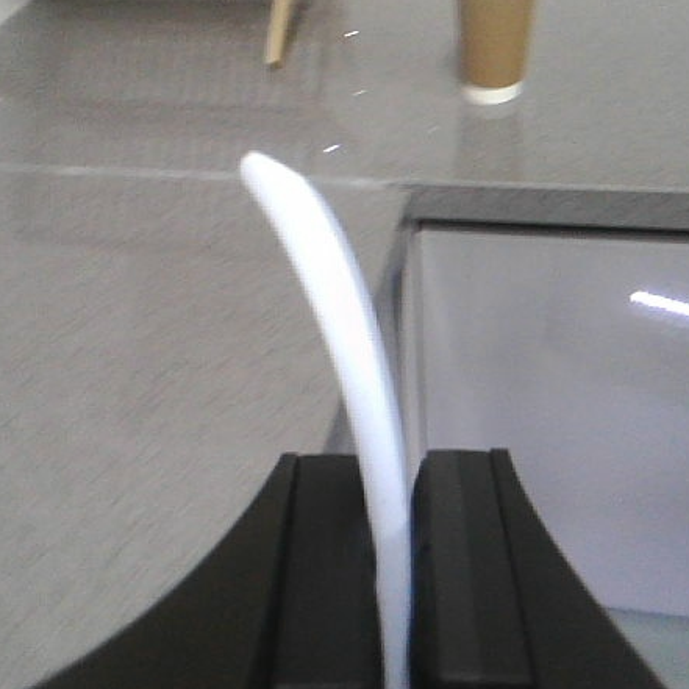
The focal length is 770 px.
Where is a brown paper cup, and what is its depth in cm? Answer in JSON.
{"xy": [497, 33], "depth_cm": 76.7}
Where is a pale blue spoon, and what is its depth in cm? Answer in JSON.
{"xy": [346, 321], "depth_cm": 10.3}
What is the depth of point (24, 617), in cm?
44.0
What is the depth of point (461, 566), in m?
0.089
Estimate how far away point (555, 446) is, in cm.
92.3
